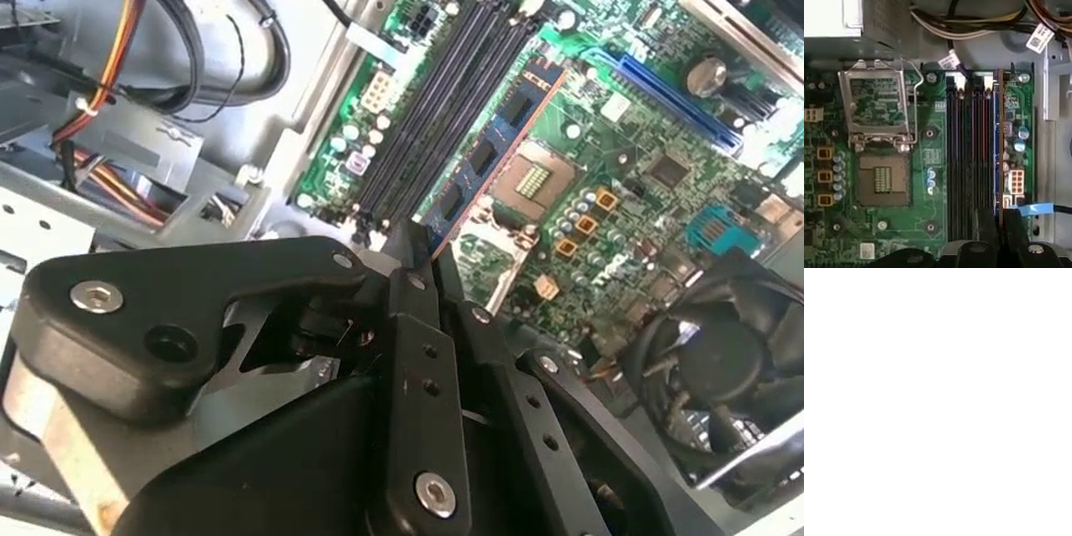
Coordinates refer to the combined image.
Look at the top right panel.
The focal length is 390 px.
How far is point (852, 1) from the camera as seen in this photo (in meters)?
0.160

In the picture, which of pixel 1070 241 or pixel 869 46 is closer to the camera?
pixel 869 46

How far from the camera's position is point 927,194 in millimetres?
314

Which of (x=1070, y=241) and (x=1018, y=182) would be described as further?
(x=1070, y=241)

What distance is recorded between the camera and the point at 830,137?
315 mm

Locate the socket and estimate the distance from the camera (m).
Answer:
(884, 180), 0.315 m

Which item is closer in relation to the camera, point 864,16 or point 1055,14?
point 864,16

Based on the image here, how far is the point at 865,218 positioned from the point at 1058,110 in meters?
0.175

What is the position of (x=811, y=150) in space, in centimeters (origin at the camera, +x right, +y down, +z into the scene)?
(-9.9, 1.2, 31.7)

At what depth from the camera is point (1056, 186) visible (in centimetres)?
31.9

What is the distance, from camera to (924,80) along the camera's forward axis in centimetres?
30.4

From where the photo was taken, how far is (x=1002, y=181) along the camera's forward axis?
297 mm

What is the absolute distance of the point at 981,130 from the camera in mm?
298

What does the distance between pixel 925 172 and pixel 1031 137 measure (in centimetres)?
8.7

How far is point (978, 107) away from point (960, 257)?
193 millimetres

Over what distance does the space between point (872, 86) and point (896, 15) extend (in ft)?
0.291

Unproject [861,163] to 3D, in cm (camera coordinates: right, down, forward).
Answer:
(-5.9, 2.2, 31.2)

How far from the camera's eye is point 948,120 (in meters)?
0.299
